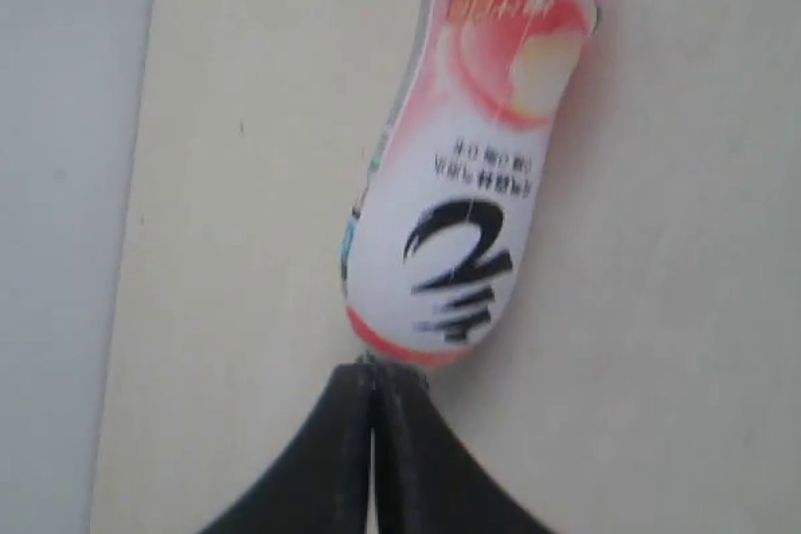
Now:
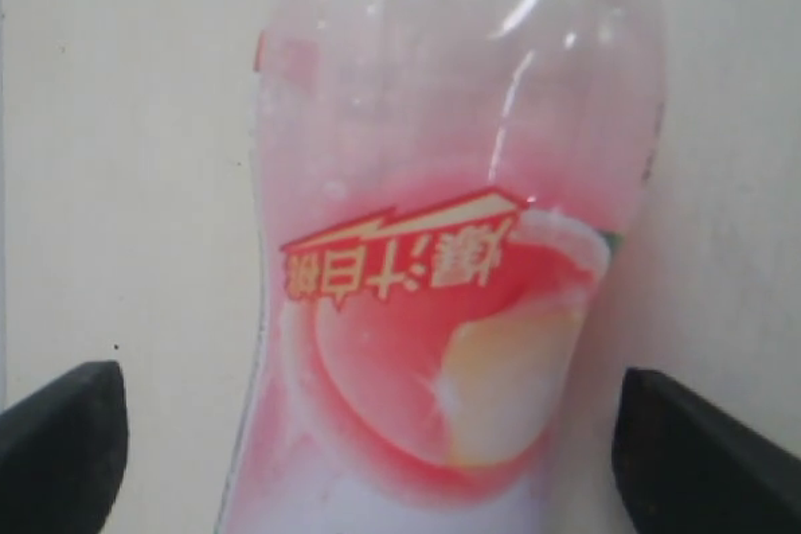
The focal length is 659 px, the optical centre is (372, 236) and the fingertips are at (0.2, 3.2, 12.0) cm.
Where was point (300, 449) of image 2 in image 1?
[441, 99]
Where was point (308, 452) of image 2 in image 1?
[445, 100]
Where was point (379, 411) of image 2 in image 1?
[484, 80]
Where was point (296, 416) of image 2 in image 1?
[441, 83]
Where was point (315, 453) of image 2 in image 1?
[449, 100]
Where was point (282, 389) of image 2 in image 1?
[434, 72]
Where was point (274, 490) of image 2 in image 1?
[426, 119]
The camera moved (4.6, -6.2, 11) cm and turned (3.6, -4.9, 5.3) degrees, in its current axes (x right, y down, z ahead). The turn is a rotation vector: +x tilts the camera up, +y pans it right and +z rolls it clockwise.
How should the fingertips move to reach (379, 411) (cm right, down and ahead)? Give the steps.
Same point in image 1: (484, 80)
Lens distortion: small
Without the rotation = (484, 80) rotated by (-3.6, 4.9, -5.3) degrees = (528, 109)
Disparity in y = 109 − 411 = -302 px
Pixels from centre = 109 − 236 = -127 px
Depth = (focal length × move down − pixels from centre × move ahead) ÷ disparity = (659 × (-6.2) − (-127) × 11) ÷ (-302) = (-4085.8 − (-1397)) ÷ (-302) = -2688.8 ÷ (-302) = 8.9 cm
Right of the camera = (x − centre x) × depth ÷ focal length = (379 − 372) × 8.9 ÷ 659 = 0.1 cm
Down from the camera = (y − centre y) × depth ÷ focal length = (411 − 236) × 8.9 ÷ 659 = 2.4 cm
From the fingertips = (right, down, depth) − fingertips = (0.1, 2.4, 8.9) − (0.2, 3.2, 12.0) = (-0.1, -0.8, -3.1) cm
Is that point where the fingertips would close? no
